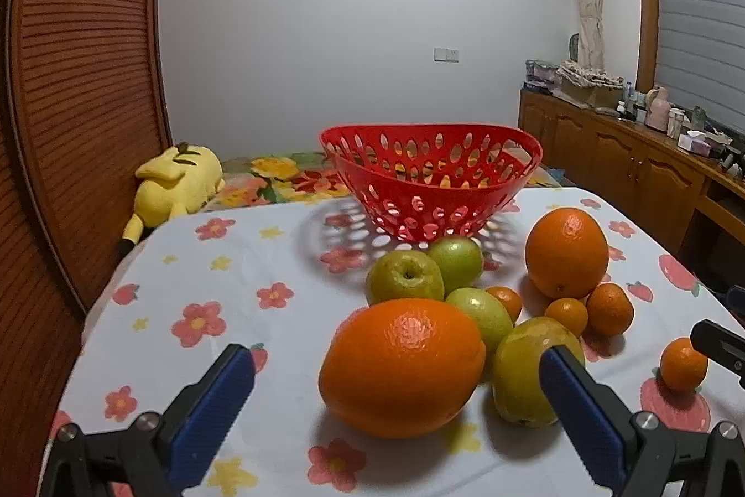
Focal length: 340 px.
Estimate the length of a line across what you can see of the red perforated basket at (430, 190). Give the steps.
Actual size ≈ 17.1 cm
Edge pixels: (345, 183), (525, 182)
Size in pixels = √((525 - 345)² + (183 - 182)²) = 180 px
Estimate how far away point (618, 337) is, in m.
0.251
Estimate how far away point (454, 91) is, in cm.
213.6
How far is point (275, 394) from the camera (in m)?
0.208
